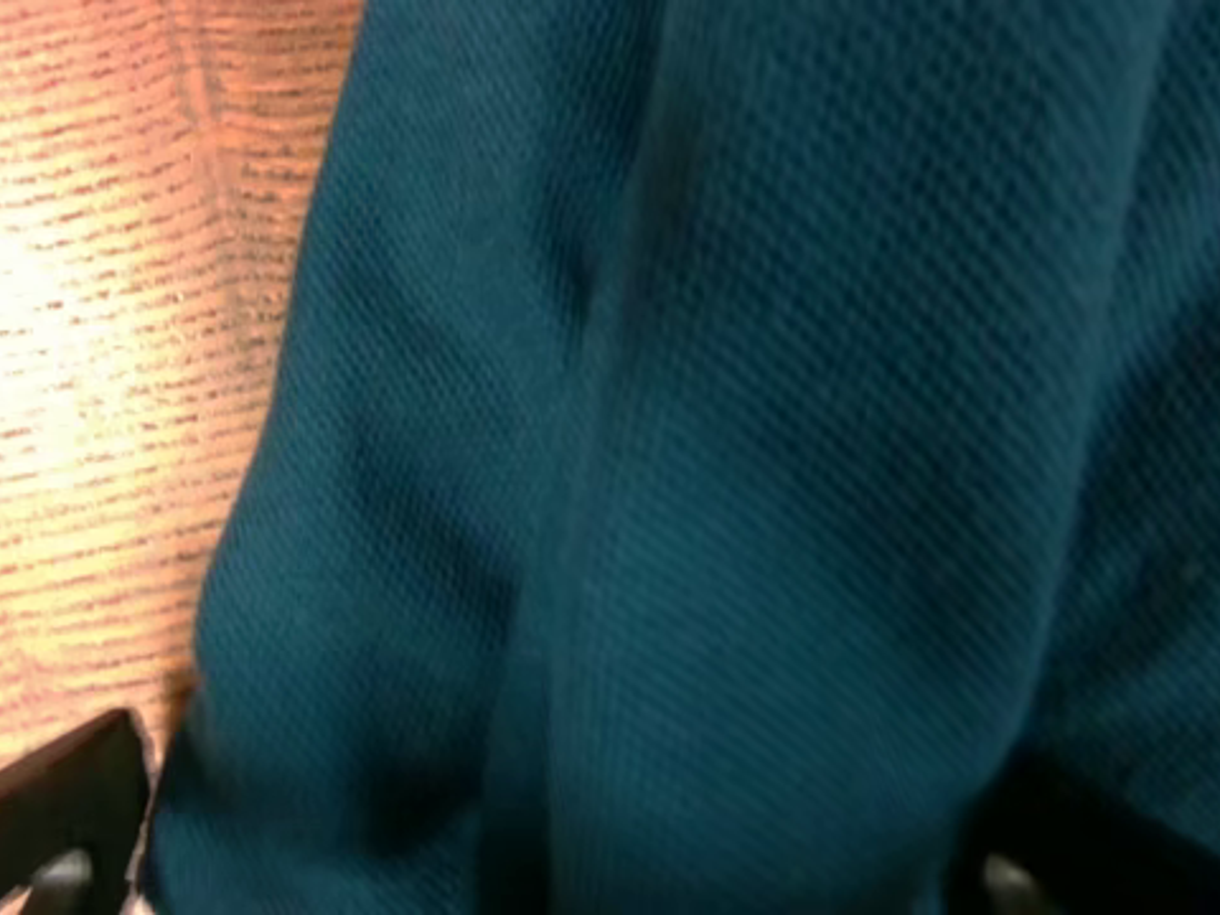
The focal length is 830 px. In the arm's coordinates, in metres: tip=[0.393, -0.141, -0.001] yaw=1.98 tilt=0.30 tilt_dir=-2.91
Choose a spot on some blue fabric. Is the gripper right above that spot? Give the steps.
Blue fabric: pixel (799, 486)
Going straight down, the gripper lands at: (534, 751)
Offset right in the image ~ 0.021 m
Offset up in the image ~ 0.036 m
Image right, in the arm's axes = (cos(yaw), sin(yaw)) = (cos(1.98), sin(1.98)) = (-0.398, 0.917)
Image up, in the arm's axes = (-sin(yaw), cos(yaw)) = (-0.917, -0.398)
Move = offset right * image right + offset up * image up = 0.021 * (-0.398, 0.917) + 0.036 * (-0.917, -0.398) = (-0.041, 0.005) m
Goal = tip + move = (0.393, -0.141) + (-0.041, 0.005) = (0.352, -0.136) m
Length of the move = sqrt((-0.041)**2 + 0.005**2) = 0.041 m
Lined up (within 0.02 m)? 0.041 >= 0.02, so no
